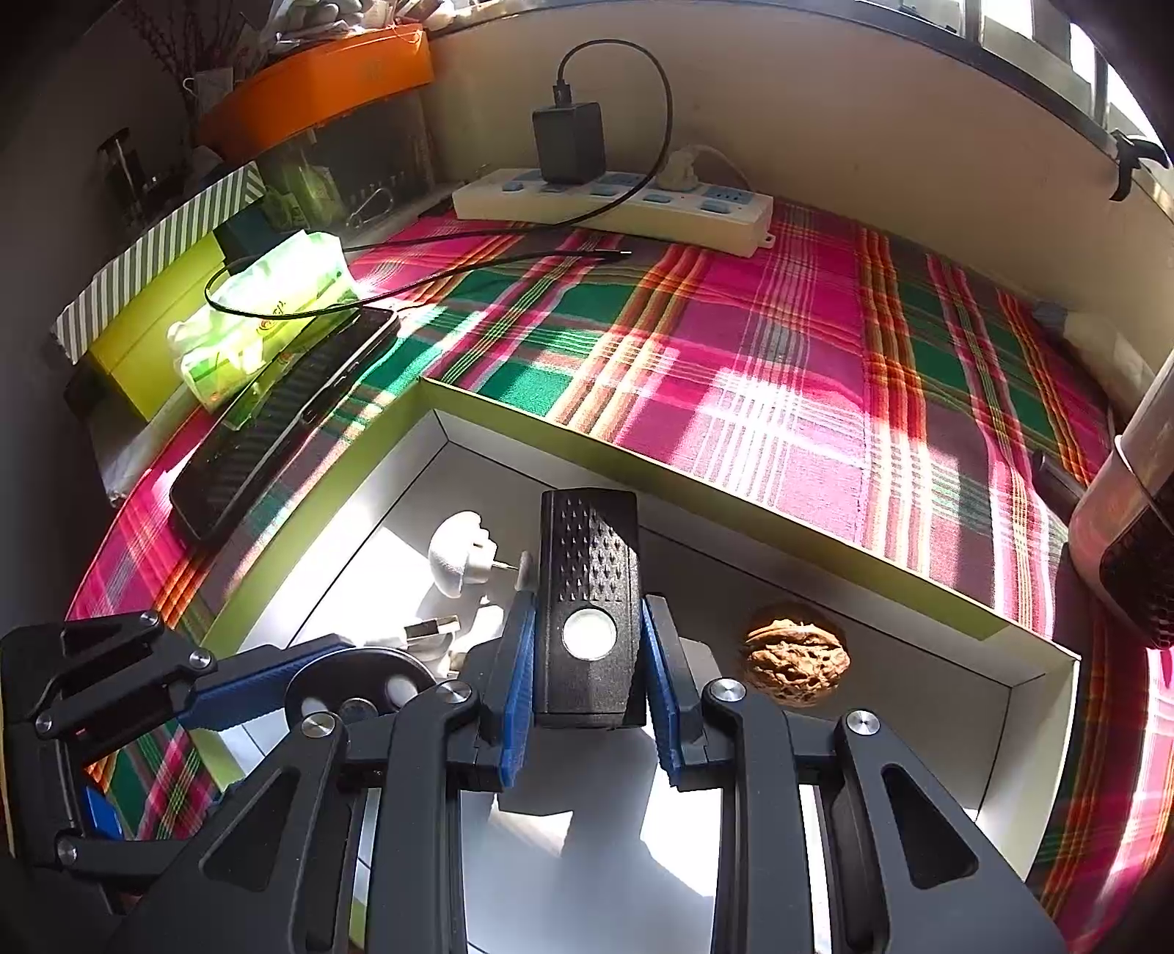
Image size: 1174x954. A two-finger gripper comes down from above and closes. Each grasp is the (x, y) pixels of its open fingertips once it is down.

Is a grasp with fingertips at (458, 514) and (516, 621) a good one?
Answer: Yes

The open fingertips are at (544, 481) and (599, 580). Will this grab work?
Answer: No

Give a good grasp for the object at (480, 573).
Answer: [[415, 611], [526, 530]]

